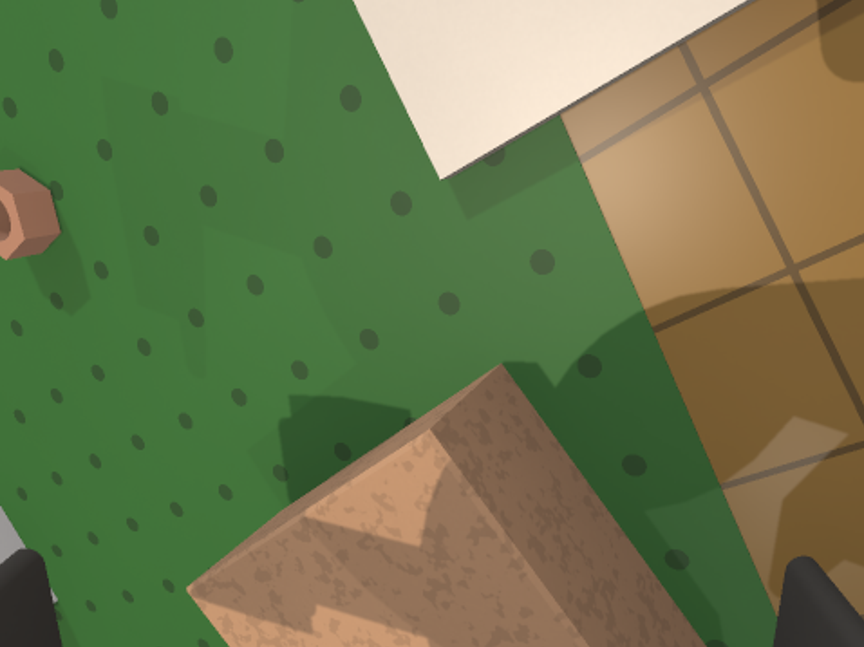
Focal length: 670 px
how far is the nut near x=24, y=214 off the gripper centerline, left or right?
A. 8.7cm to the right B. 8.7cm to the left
B
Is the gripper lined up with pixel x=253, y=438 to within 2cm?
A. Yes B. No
B
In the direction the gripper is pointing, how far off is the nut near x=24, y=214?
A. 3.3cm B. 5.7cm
B
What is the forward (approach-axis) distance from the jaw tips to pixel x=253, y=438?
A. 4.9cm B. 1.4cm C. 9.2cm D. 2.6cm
A
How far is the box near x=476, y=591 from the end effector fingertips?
1.1cm
